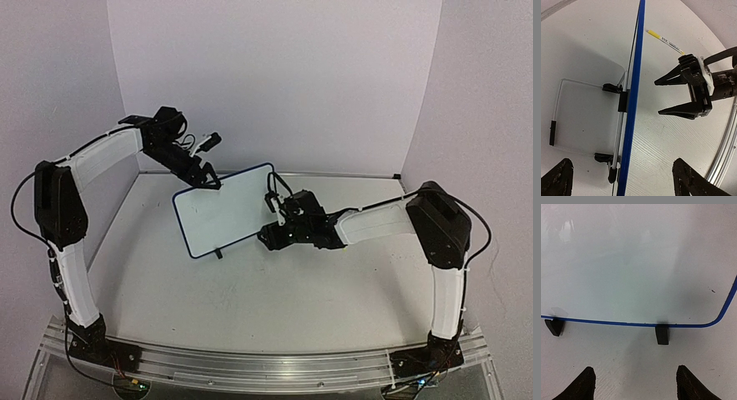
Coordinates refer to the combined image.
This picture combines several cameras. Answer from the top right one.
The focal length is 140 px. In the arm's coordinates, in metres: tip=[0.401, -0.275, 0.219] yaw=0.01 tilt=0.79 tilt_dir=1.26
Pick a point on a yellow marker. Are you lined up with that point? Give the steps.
Yellow marker: pixel (664, 41)
Spot straight below the gripper: (595, 146)
Gap right in the image ≈ 0.199 m
Gap up in the image ≈ 0.313 m
Image right, in the arm's axes = (cos(yaw), sin(yaw)) = (cos(0.01), sin(0.01)) = (1.000, 0.010)
Image up, in the arm's axes = (-sin(yaw), cos(yaw)) = (-0.010, 1.000)
Move = gap right · image right + gap up · image up = 0.199 · (1.000, 0.010) + 0.313 · (-0.010, 1.000) = (0.196, 0.315) m
Goal = tip + move = (0.401, -0.275) + (0.196, 0.315) = (0.597, 0.040) m
Length of the move = √(0.196² + 0.315²) = 0.371 m
Lined up (within 0.02 m)? 0.371 ≥ 0.02, so no
